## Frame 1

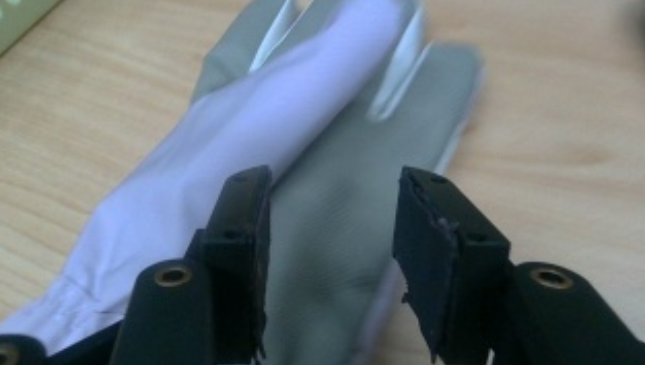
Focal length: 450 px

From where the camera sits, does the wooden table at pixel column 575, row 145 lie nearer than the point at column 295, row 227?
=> no
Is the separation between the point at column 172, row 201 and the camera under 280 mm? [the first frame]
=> yes
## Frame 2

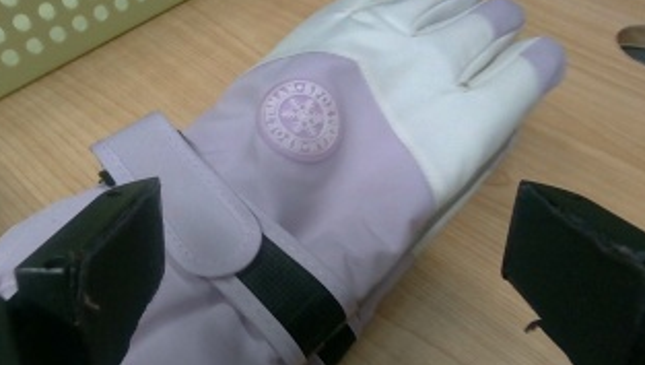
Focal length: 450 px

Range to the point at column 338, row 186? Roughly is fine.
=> 160 mm
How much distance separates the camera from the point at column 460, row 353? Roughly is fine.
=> 180 mm
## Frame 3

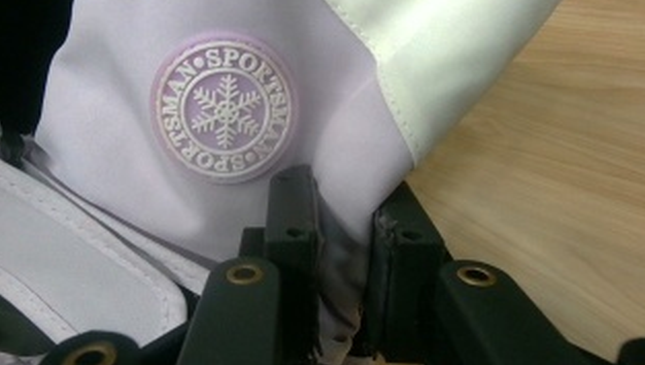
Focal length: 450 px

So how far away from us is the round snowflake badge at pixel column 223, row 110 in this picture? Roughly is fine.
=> 90 mm
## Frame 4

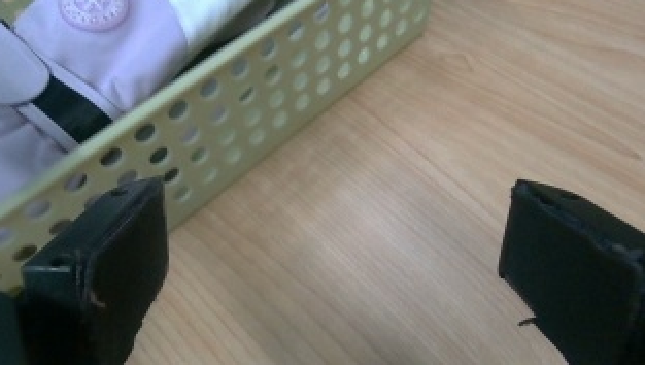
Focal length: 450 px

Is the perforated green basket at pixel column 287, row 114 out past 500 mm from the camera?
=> no
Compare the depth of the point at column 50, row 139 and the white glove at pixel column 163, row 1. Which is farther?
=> the white glove at pixel column 163, row 1
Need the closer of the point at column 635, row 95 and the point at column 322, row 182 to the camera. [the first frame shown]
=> the point at column 322, row 182
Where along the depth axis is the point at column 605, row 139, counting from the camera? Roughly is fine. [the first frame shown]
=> 187 mm
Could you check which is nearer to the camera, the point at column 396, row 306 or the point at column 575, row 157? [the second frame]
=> the point at column 396, row 306
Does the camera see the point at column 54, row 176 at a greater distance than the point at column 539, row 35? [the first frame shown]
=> no
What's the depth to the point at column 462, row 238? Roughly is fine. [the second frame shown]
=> 212 mm
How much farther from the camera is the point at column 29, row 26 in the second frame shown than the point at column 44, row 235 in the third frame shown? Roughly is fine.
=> 145 mm
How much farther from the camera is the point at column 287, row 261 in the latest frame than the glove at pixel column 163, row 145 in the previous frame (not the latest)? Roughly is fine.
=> 114 mm
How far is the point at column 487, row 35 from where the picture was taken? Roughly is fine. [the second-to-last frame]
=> 81 mm
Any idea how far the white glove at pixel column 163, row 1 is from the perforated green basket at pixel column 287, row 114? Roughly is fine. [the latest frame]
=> 77 mm
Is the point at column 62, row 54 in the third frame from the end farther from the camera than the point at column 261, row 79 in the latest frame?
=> yes
